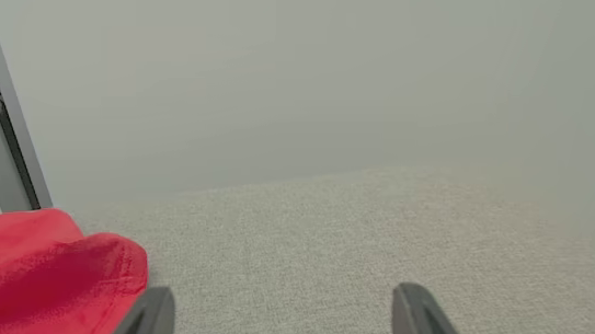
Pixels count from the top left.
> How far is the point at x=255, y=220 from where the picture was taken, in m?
0.408 m
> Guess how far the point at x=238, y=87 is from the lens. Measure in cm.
73.2 cm
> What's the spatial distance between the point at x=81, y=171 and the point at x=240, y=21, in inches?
11.8 in
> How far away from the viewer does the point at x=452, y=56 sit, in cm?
74.3 cm
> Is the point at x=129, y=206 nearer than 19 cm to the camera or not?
nope
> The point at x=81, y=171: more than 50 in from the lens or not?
nope
